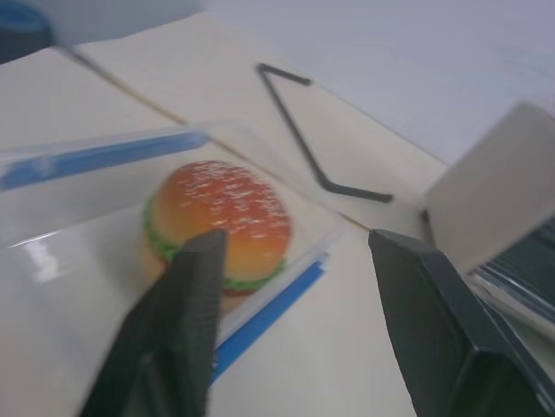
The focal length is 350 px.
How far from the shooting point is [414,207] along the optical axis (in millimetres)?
427

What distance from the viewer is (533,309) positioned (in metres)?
0.312

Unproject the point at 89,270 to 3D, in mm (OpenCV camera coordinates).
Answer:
(-105, 34, 192)

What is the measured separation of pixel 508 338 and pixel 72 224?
214mm

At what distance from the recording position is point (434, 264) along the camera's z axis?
73 mm

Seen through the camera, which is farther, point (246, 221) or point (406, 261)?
point (246, 221)

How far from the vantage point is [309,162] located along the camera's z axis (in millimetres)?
390

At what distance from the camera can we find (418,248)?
0.078 meters

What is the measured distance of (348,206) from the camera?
364mm

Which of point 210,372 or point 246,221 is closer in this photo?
point 210,372

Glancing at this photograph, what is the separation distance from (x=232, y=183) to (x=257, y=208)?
21 mm

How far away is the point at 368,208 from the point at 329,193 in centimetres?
4.7

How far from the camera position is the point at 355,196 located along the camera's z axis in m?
0.384

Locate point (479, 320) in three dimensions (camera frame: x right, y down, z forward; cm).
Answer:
(3.6, 2.0, 6.1)

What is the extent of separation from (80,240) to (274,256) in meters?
0.112

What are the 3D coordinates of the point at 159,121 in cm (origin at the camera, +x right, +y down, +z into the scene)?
(-10.5, -7.7, 31.2)

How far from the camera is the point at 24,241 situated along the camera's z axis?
184mm

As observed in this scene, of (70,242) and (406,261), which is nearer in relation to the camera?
(406,261)

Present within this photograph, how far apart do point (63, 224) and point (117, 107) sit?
0.452ft

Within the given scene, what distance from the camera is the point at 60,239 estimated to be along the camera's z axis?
0.639 ft

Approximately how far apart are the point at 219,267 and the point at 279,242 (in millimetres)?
106
